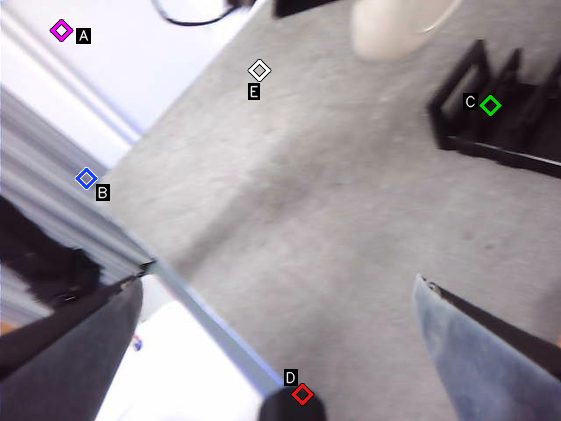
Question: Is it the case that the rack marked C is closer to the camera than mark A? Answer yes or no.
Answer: Yes.

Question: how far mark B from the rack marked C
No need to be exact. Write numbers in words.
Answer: One hundred forty centimetres.

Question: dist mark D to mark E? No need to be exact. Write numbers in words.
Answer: Seventy-eight centimetres.

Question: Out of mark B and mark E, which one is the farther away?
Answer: Mark B.

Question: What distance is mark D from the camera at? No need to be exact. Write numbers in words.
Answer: Seventeen centimetres.

